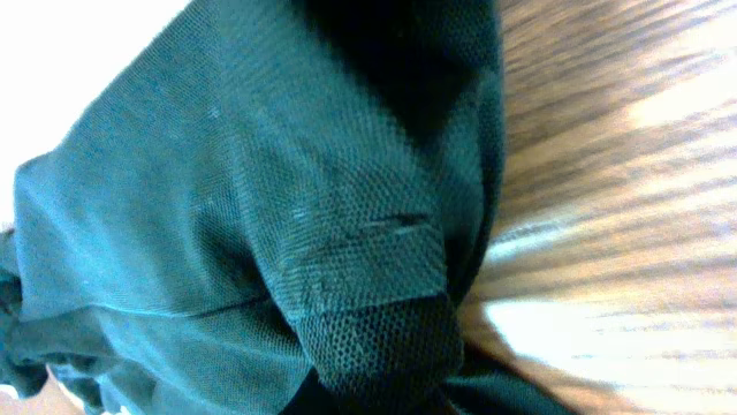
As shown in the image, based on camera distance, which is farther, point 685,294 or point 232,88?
point 232,88

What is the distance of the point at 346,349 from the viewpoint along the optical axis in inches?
2.67

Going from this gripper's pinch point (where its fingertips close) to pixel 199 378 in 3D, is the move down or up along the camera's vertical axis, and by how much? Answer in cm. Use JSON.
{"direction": "down", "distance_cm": 3.0}

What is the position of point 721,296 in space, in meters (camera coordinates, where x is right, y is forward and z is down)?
(0.058, 0.060, 0.015)

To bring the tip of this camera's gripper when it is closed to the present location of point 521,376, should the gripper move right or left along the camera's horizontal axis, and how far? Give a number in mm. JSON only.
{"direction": "right", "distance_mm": 38}

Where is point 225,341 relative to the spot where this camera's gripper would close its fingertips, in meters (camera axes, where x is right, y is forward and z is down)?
(-0.047, 0.030, 0.010)

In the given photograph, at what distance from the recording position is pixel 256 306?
113 millimetres

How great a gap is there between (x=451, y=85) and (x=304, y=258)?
0.138 feet

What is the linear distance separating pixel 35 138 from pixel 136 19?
131 millimetres

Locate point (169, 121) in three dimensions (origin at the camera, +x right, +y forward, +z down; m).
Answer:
(-0.056, 0.107, -0.024)

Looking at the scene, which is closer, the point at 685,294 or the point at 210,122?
the point at 685,294

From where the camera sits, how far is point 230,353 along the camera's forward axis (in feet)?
0.420

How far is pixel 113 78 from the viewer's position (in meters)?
0.118

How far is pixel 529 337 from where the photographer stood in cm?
8.4

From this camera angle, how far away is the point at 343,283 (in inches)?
2.73

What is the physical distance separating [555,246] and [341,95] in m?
0.049

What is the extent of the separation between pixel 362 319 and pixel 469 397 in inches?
1.69

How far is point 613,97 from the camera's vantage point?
0.055 m

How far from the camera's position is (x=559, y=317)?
0.256 ft

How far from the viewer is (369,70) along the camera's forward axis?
6.6 cm

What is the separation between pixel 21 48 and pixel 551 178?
0.635 ft

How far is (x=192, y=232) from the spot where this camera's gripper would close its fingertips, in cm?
6.1

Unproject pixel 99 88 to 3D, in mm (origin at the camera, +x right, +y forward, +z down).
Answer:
(-91, 128, -41)

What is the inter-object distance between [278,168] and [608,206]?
0.207ft

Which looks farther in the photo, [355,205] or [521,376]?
[521,376]
